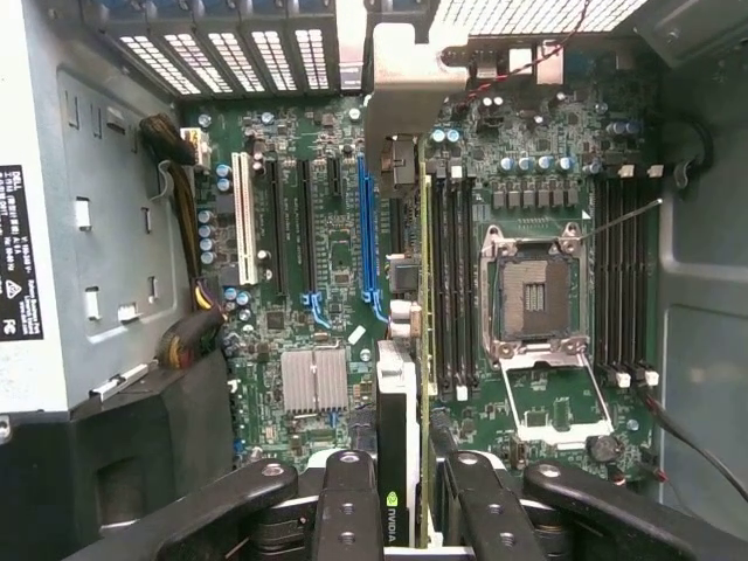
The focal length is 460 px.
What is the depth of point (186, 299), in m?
0.305
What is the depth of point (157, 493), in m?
0.204
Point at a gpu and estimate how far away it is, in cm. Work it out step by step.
Position in the image: (399, 444)
Endpoints: (378, 442), (420, 442)
Apparent size = 420 - 378 = 42 px
Actual size ≈ 1.1 cm
Depth = focal length × actual size / apparent size = 460 × 1.1 / 42 = 12.0 cm
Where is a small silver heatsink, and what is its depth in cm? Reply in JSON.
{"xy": [313, 379], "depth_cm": 32.1}
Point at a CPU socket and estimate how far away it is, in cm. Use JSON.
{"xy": [531, 291], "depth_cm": 32.5}
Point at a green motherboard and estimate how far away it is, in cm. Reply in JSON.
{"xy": [333, 251], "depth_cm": 31.9}
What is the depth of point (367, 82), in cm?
28.9
